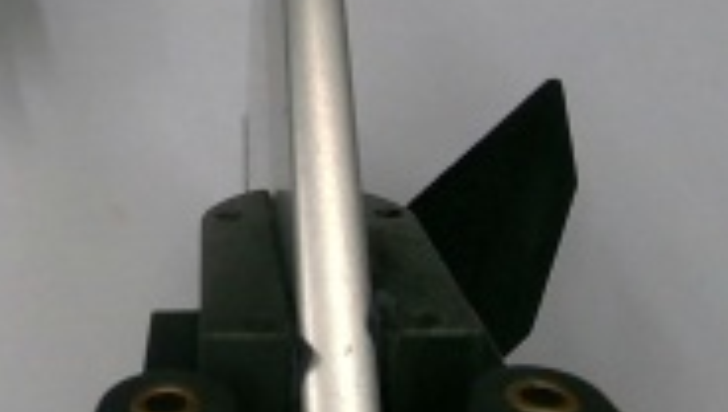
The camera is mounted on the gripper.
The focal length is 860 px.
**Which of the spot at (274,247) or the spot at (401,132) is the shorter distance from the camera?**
Closer: the spot at (274,247)

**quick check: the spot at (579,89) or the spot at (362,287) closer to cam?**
It looks like the spot at (362,287) is nearer.

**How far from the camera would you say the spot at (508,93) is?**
The camera is 312 mm from the spot at (508,93).

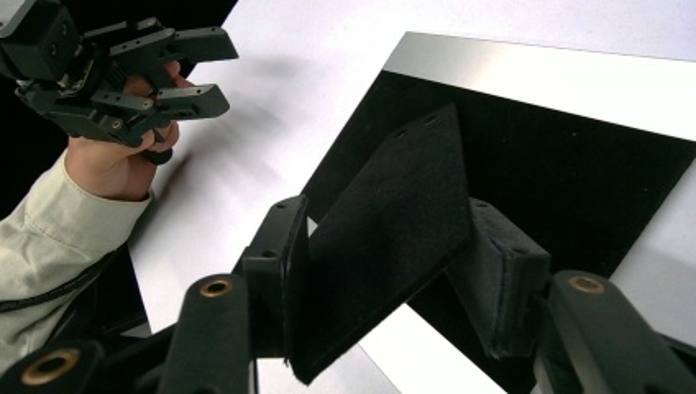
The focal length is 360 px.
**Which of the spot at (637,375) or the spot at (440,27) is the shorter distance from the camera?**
Closer: the spot at (637,375)

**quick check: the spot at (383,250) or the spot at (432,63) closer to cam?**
It looks like the spot at (383,250) is nearer.

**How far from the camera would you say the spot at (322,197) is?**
The camera is 213 mm from the spot at (322,197).

